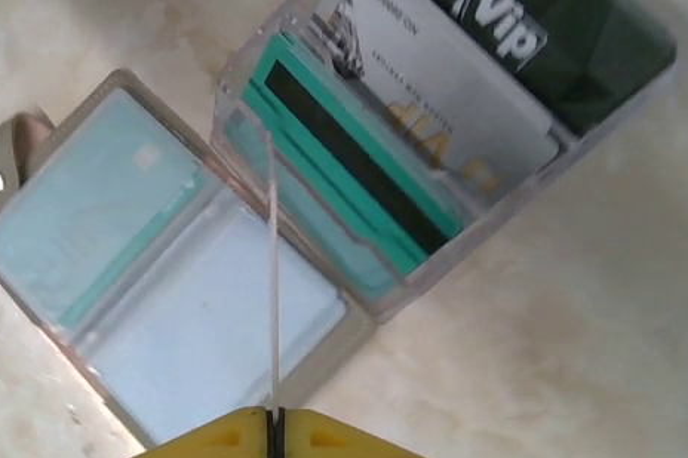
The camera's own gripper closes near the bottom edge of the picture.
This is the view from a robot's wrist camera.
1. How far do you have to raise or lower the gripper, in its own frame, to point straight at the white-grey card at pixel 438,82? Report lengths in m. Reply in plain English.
The gripper's vertical error to the white-grey card at pixel 438,82, expressed in its own frame, is 0.031 m up.
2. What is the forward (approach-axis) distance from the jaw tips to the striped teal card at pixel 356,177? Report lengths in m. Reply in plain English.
The striped teal card at pixel 356,177 lies ahead of the gripper tips, along the gripper axis, by 0.118 m.
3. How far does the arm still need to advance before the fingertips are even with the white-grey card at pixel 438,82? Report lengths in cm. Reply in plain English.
The gripper's remaining advance to be level with the white-grey card at pixel 438,82 is 11.9 cm.
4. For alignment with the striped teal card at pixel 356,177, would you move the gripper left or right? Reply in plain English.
Relative to the gripper, the striped teal card at pixel 356,177 is on the right.
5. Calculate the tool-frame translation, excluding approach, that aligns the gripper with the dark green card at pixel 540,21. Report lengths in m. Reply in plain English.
Aligning the claw with the dark green card at pixel 540,21 in the gripper's frame takes 0.080 m to the right and 0.050 m up.
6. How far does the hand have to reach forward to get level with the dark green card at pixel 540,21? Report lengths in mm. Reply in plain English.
The approach-axis offset between the TCP and the dark green card at pixel 540,21 is 115 mm.
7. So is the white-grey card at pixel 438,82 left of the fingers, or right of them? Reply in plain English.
In the photo, the white-grey card at pixel 438,82 is found to the right of the gripper.
